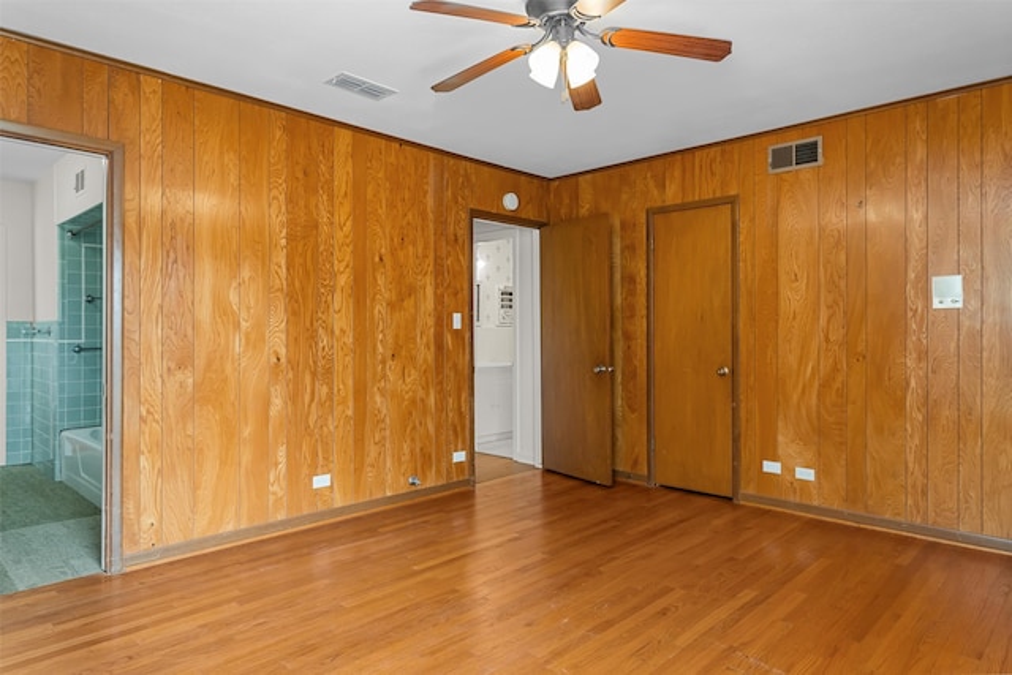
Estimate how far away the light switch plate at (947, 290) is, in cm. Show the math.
Edges: (947, 275), (947, 309)
Actual span ~ 20.6 cm
Span in pixels = 309 - 275 = 34 px
Focal length ~ 590 px
Distance = focal length * actual span / span in pixels = 590 * 20.6 / 34 = 357.5 cm
